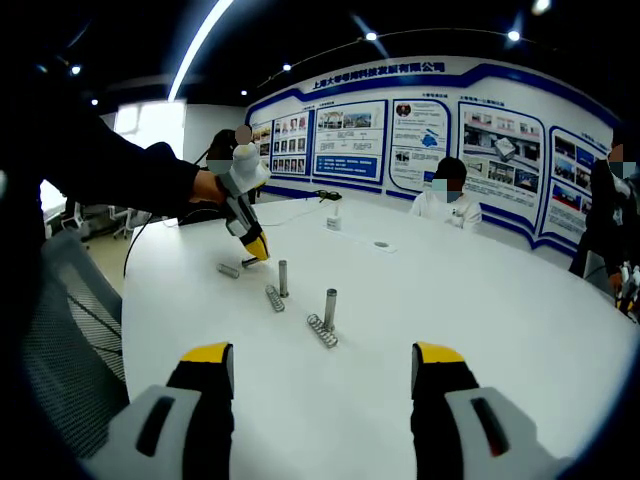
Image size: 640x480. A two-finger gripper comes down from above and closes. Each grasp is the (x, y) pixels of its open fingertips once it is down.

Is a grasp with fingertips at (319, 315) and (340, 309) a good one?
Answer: Yes

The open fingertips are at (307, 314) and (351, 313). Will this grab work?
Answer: Yes

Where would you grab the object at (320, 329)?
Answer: [[316, 303], [338, 323]]

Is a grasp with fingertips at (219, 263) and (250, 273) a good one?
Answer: No

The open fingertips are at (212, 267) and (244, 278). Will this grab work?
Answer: Yes

